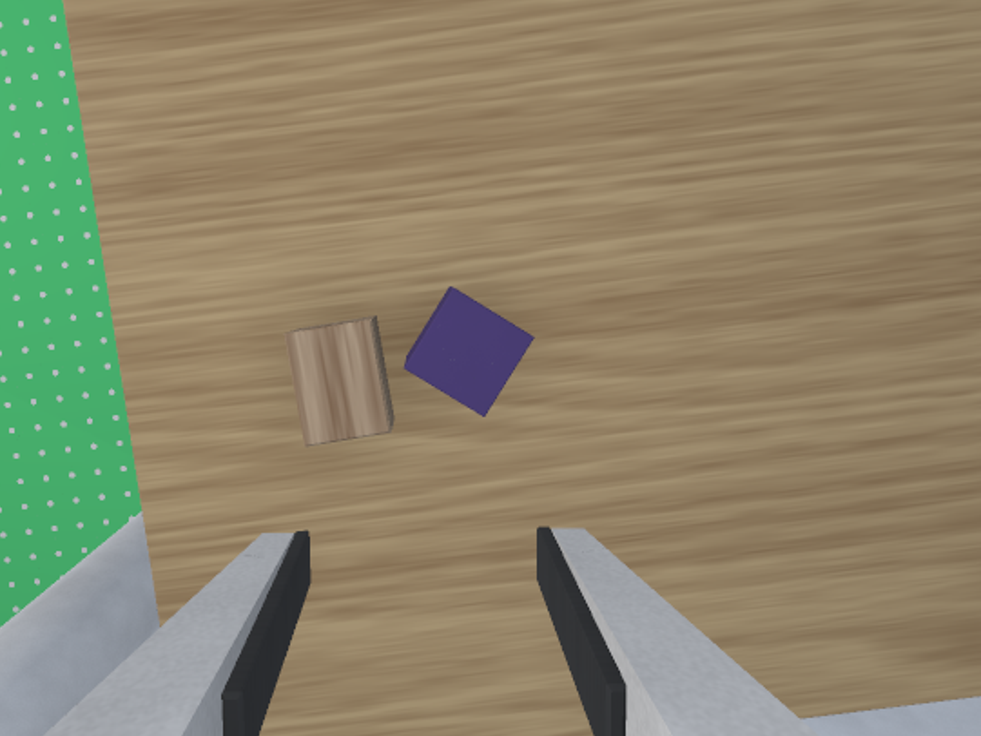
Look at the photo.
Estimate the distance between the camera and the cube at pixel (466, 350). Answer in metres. Approximately 0.252 m
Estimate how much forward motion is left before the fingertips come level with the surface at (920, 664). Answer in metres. Approximately 0.190 m
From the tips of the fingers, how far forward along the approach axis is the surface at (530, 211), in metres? Approximately 0.199 m
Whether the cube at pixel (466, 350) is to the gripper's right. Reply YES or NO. YES
